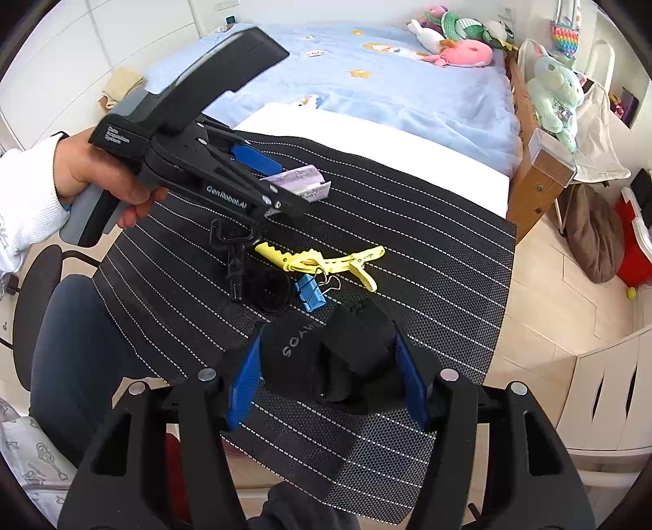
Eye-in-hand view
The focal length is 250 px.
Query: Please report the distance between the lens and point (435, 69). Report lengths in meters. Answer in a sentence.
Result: The distance between the lens and point (435, 69) is 0.593 m.
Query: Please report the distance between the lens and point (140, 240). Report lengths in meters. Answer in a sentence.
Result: The distance between the lens and point (140, 240) is 0.243 m.
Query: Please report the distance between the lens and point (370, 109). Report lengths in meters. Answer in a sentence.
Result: The distance between the lens and point (370, 109) is 0.388 m.
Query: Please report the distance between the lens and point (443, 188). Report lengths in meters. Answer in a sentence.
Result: The distance between the lens and point (443, 188) is 0.237 m.
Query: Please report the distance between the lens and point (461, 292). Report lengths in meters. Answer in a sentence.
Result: The distance between the lens and point (461, 292) is 0.184 m.
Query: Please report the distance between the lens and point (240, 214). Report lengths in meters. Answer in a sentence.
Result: The distance between the lens and point (240, 214) is 0.151 m.
